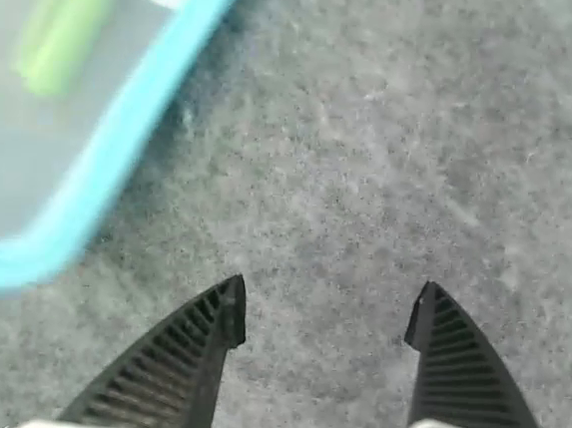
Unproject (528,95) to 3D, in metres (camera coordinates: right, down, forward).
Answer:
(0.100, -0.049, 0.187)

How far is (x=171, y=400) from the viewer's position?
0.276ft

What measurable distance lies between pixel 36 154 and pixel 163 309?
6.9 centimetres

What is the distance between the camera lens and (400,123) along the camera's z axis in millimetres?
178

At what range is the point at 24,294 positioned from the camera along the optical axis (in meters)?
0.15

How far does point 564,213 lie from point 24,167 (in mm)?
209

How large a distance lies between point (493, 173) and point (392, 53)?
0.207ft

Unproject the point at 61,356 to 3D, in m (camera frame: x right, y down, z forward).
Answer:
(-0.078, 0.050, 0.156)

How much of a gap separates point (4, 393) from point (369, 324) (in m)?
0.13

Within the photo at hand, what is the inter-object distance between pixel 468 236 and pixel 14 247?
168 millimetres

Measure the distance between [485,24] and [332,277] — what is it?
12.1cm

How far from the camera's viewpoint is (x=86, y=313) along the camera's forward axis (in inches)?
6.20

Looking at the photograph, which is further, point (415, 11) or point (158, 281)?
point (415, 11)

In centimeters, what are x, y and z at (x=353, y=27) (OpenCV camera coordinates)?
(2.6, -7.3, 17.7)

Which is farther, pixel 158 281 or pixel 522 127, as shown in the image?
pixel 522 127

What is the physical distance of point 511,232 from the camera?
0.602 feet

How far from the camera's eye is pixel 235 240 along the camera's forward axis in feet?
0.55

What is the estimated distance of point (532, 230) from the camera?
185mm

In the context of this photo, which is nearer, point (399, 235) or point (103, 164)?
point (103, 164)

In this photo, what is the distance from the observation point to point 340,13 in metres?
0.18

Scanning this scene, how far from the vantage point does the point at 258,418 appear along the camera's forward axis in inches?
6.55
